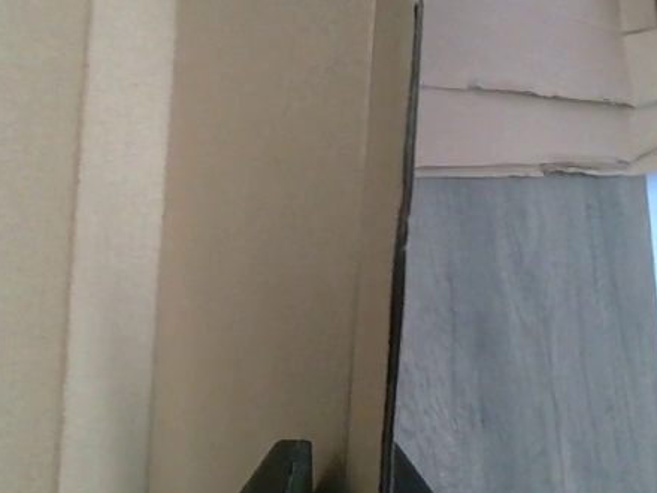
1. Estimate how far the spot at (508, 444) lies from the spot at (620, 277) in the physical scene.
~18.0 cm.
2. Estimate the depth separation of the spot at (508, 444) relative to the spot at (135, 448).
~14.4 cm.
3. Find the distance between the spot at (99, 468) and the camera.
~20.0 cm.
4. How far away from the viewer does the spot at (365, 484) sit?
~7.8 cm.
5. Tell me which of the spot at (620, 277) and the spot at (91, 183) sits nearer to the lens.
The spot at (91, 183).
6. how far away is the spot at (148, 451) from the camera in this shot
~20.7 cm.
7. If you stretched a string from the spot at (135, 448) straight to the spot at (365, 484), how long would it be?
~15.3 cm.
